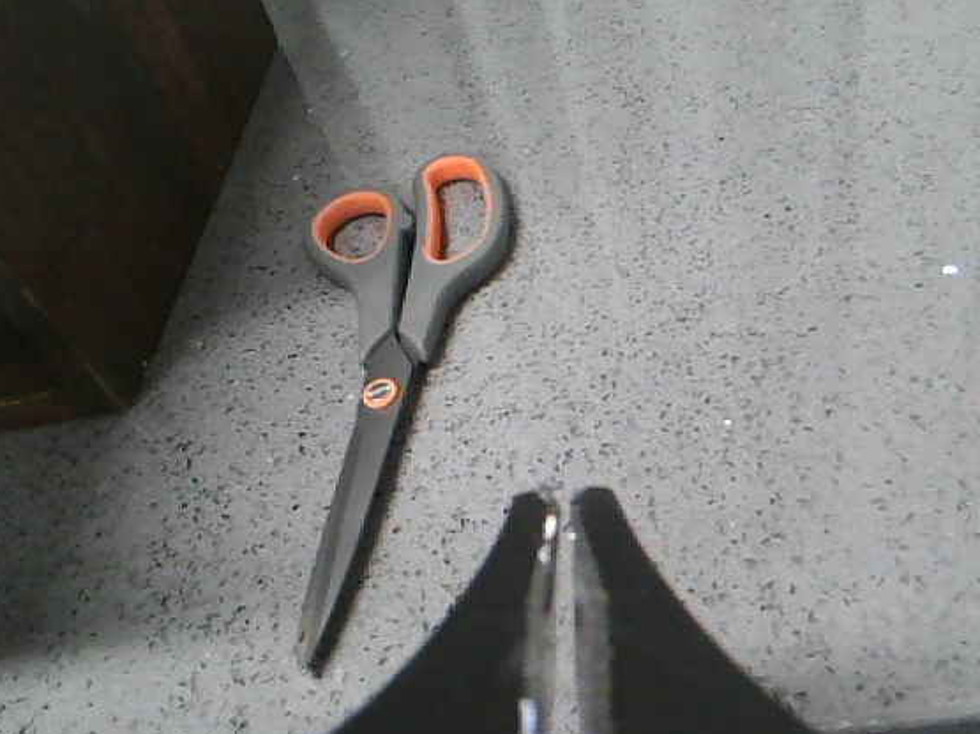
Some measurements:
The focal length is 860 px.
Question: 400 mm forward along the gripper axis — would that still leave it short of the scissors at (408, 286)? Yes or no?
Answer: no

